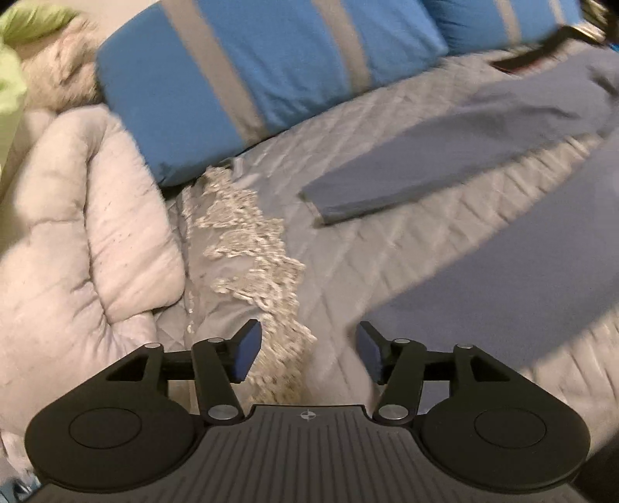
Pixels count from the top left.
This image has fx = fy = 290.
Q1. how far between the white duvet seen at [77, 231] and pixel [547, 282]
A1. 44.9 centimeters.

Q2. From where this photo was taken, how far away is pixel [235, 436]?
A2. 5.2 centimeters.

Q3. Need to know the nearer one: the grey-blue long-sleeved garment seen at [503, 271] or the quilted bed cover seen at [387, 240].
A3. The grey-blue long-sleeved garment.

